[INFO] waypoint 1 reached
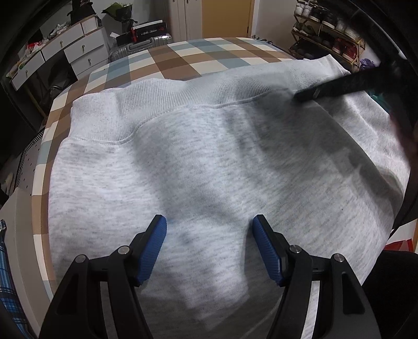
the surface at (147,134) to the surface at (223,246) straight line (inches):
5
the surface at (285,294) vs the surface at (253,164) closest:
surface at (285,294)
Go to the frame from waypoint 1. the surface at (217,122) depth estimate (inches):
6
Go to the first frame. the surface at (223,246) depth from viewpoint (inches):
4
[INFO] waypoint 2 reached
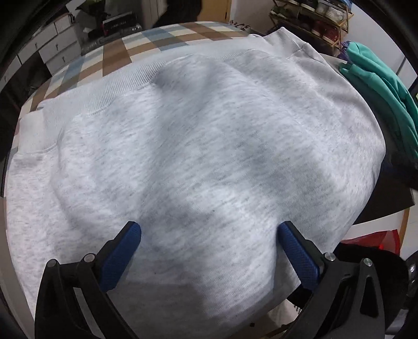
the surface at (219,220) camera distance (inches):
4
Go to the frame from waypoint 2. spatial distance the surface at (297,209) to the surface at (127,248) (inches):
5
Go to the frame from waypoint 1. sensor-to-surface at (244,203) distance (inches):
5
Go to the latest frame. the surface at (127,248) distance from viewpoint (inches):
3
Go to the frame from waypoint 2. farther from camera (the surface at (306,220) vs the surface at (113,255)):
surface at (306,220)
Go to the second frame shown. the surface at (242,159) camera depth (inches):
4
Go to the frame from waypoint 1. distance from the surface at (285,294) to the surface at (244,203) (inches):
3
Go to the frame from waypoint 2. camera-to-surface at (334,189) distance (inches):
4
